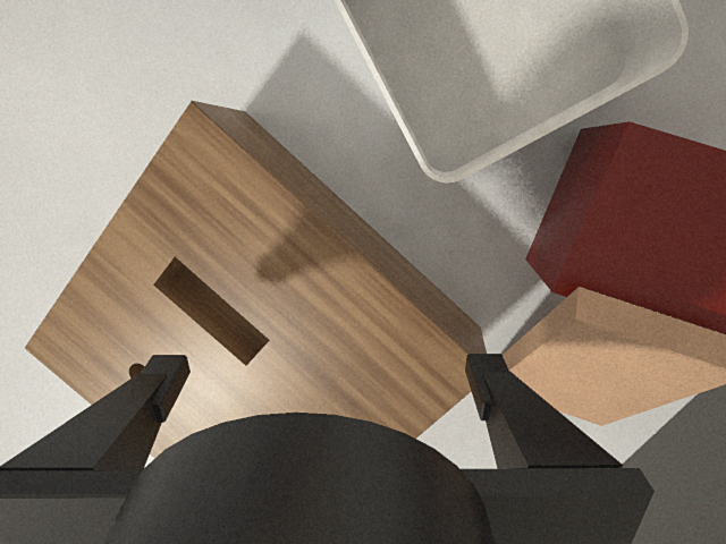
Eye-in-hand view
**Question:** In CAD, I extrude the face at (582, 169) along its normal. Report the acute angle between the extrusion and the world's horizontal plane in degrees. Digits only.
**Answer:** 0

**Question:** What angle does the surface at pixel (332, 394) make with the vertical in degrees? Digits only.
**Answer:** 90

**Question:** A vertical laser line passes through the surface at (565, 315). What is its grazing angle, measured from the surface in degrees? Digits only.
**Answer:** 0

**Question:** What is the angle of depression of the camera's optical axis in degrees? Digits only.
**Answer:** 73

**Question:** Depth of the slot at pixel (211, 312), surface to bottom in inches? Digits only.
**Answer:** 0.5

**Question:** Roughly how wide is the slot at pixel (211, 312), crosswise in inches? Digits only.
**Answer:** 0.6

